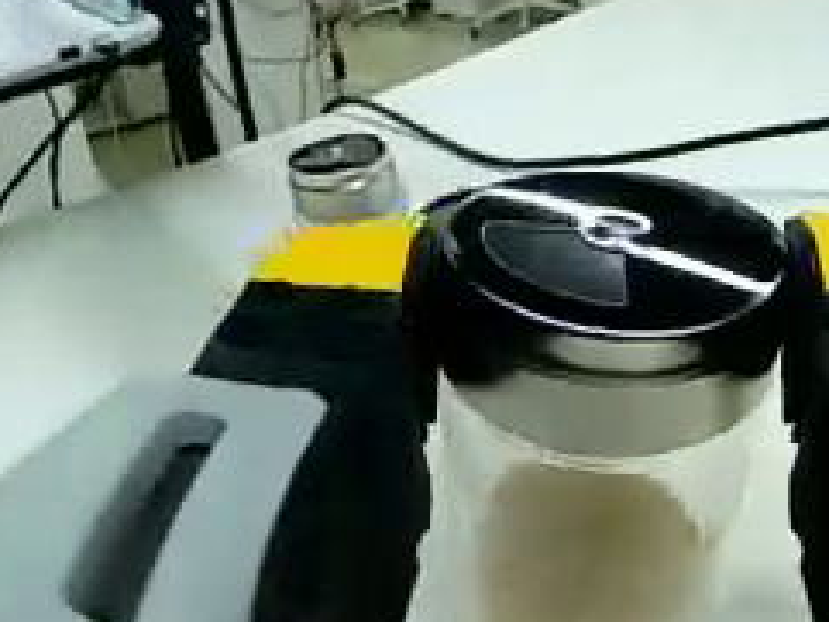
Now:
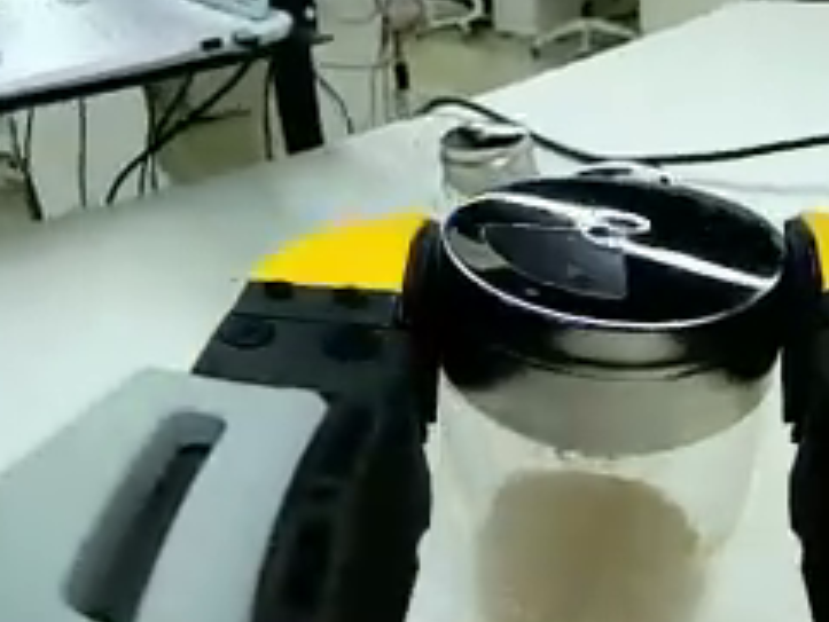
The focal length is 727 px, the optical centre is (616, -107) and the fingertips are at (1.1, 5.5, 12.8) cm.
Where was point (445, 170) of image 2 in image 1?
[294, 193]
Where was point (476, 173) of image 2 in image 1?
[330, 198]
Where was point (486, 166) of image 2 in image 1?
[340, 191]
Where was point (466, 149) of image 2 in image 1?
[312, 172]
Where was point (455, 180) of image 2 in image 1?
[307, 205]
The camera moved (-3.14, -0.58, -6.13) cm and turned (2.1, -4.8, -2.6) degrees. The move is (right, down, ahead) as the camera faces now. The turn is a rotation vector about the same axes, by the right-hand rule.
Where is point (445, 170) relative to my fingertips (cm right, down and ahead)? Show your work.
Same point in image 1: (294, 193)
Lens distortion: too large to triangulate
Depth by eye ≈ 31.5 cm
Right of the camera ≈ -8.0 cm
Down from the camera ≈ 12.9 cm
From the fingertips = (right, down, depth) − fingertips = (-8.0, 12.9, 31.5) − (1.1, 5.5, 12.8) = (-9.1, 7.4, 18.7) cm
Between the fingers? no
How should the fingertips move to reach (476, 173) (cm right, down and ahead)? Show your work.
Same point in image 1: (330, 198)
Lens distortion: too large to triangulate
Depth by eye ≈ 30.9 cm
Right of the camera ≈ -6.4 cm
Down from the camera ≈ 12.8 cm
From the fingertips = (right, down, depth) − fingertips = (-6.4, 12.8, 30.9) − (1.1, 5.5, 12.8) = (-7.5, 7.3, 18.1) cm
Between the fingers? no
